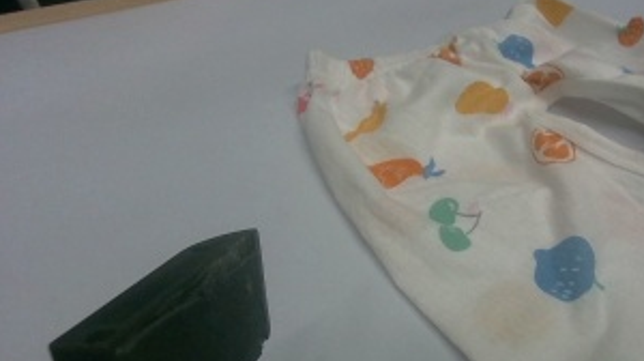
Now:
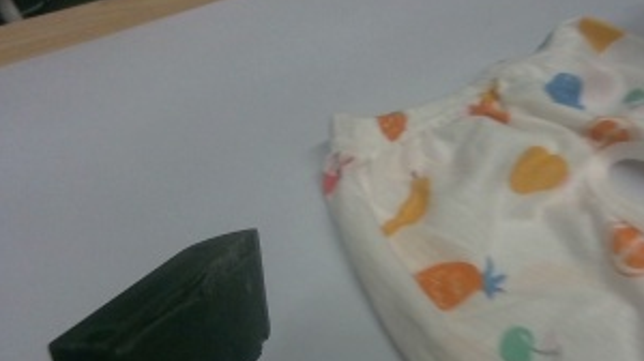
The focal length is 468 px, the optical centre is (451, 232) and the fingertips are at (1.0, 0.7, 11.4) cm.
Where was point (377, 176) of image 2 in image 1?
[345, 102]
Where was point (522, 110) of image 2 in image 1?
[474, 57]
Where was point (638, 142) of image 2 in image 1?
[569, 79]
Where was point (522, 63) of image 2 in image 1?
[480, 26]
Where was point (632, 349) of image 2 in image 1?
[545, 218]
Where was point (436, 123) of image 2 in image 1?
[399, 66]
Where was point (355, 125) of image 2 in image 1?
[328, 62]
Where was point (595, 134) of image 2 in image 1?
[537, 79]
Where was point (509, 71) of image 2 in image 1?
[467, 32]
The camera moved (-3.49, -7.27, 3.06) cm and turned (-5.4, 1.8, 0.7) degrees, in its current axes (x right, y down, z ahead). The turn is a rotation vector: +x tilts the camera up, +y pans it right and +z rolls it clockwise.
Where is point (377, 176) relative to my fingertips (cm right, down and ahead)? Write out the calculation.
Match in image 1: (345, 102)
Lens distortion: small
With the camera's turn undone = (345, 102) rotated by (5.4, -1.8, -0.7) degrees = (324, 53)
Disparity in y = 53 − 176 = -123 px
Pixels from centre = 53 − 232 = -179 px
Depth = (focal length × move down − pixels from centre × move ahead) ÷ disparity = (468 × (-7.27) − (-179) × 3.06) ÷ (-123) = (-3402.36 − (-547.74)) ÷ (-123) = -2854.62 ÷ (-123) = 23.2 cm
Right of the camera = (x − centre x) × depth ÷ focal length = (377 − 451) × 23.2 ÷ 468 = -3.7 cm
Down from the camera = (y − centre y) × depth ÷ focal length = (176 − 232) × 23.2 ÷ 468 = -2.8 cm
Offset = (right, down, depth) − fingertips = (-3.7, -2.8, 23.2) − (1.0, 0.7, 11.4) = (-4.7, -3.5, 11.8) cm
If I closed now, would that point be between the fingertips? no
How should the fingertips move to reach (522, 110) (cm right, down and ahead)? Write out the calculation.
Match in image 1: (474, 57)
Lens distortion: small
With the camera's turn undone = (474, 57) rotated by (5.4, -1.8, -0.7) degrees = (457, 5)
Disparity in y = 5 − 110 = -105 px
Pixels from centre = 5 − 232 = -227 px
Depth = (focal length × move down − pixels from centre × move ahead) ÷ disparity = (468 × (-7.27) − (-227) × 3.06) ÷ (-105) = (-3402.36 − (-694.62)) ÷ (-105) = -2707.74 ÷ (-105) = 25.8 cm
Right of the camera = (x − centre x) × depth ÷ focal length = (522 − 451) × 25.8 ÷ 468 = 3.9 cm
Down from the camera = (y − centre y) × depth ÷ focal length = (110 − 232) × 25.8 ÷ 468 = -6.7 cm
Offset = (right, down, depth) − fingertips = (3.9, -6.7, 25.8) − (1.0, 0.7, 11.4) = (2.9, -7.4, 14.4) cm
If I closed now, would that point be between the fingertips? no
